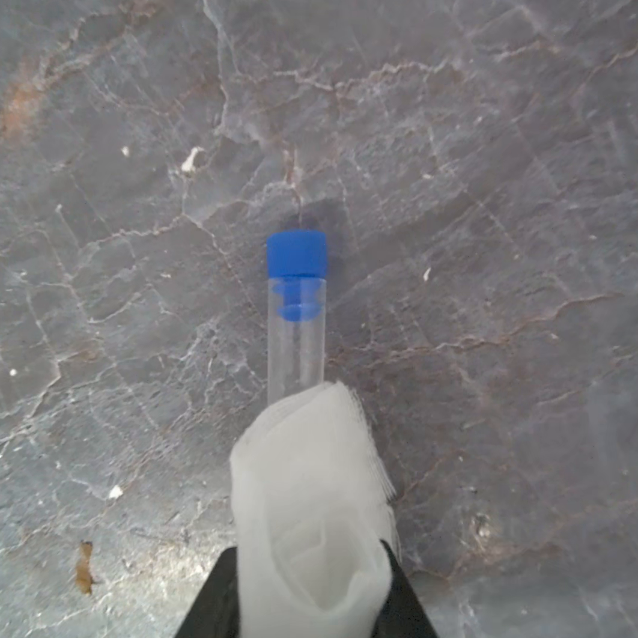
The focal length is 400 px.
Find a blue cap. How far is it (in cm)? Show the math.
Pixel: (295, 249)
Opposite edges: (267, 254), (326, 254)
Apparent span = 326 - 267 = 59 px
True span ≈ 1.6 cm
Distance from the camera = focal length · true span / apparent span = 400 · 1.6 / 59 = 10.8 cm
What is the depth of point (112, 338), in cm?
12.3
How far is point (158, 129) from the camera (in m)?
0.118
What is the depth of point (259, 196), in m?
0.116
